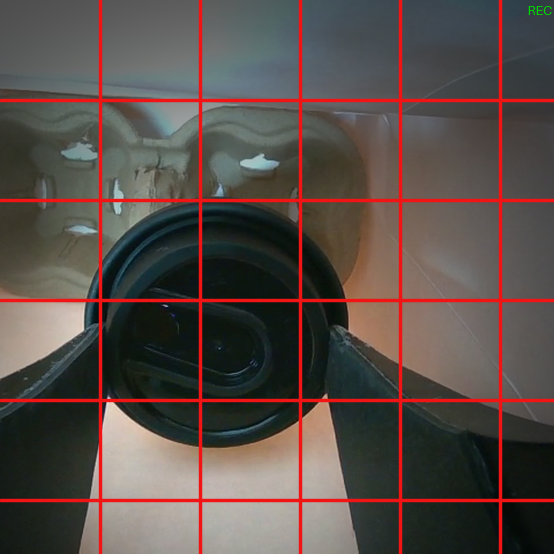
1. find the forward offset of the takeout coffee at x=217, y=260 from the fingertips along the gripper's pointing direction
0.6 inches
